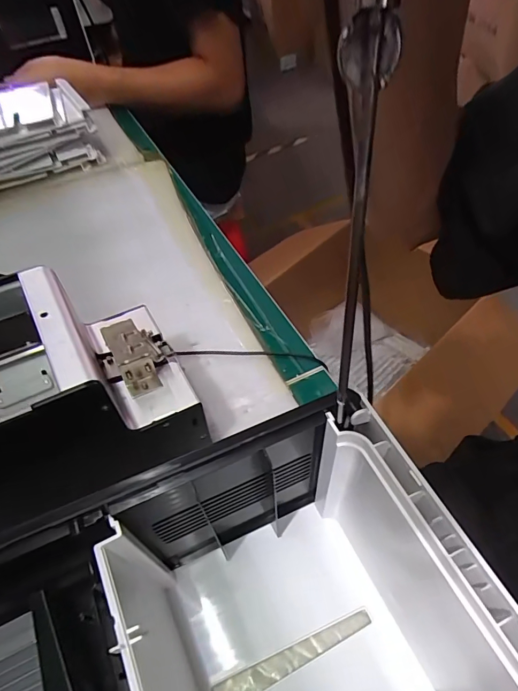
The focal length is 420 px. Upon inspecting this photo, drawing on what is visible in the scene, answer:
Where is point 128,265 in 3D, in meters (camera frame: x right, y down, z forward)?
(-0.161, -0.094, 0.556)

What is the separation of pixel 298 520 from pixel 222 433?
10.9cm

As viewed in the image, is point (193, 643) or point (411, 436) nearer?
point (193, 643)

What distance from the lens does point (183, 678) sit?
24.9cm

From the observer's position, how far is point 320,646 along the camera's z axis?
0.849 ft

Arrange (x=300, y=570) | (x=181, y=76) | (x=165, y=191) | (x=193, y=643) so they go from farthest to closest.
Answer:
1. (x=181, y=76)
2. (x=165, y=191)
3. (x=300, y=570)
4. (x=193, y=643)

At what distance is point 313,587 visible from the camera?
28.5cm

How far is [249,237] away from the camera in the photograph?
1.204 metres

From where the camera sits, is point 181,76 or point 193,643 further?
point 181,76

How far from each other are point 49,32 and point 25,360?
99.5 centimetres

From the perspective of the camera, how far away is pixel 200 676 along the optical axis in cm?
25.0

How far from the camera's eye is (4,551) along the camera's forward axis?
191 millimetres

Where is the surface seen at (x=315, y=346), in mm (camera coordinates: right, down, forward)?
(166, 14, 1214)

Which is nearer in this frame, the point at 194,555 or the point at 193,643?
the point at 193,643

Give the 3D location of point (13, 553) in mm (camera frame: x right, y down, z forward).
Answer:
(-117, 100, 192)

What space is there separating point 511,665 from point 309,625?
0.151m

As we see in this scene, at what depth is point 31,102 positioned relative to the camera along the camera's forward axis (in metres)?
0.735

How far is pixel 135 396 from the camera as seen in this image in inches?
12.68

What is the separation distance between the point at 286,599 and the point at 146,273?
0.410m

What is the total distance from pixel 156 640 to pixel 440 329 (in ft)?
3.630

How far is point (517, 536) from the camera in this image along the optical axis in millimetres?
308

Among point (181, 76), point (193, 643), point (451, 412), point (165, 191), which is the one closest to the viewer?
point (193, 643)

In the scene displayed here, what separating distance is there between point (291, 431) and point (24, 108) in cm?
76.1
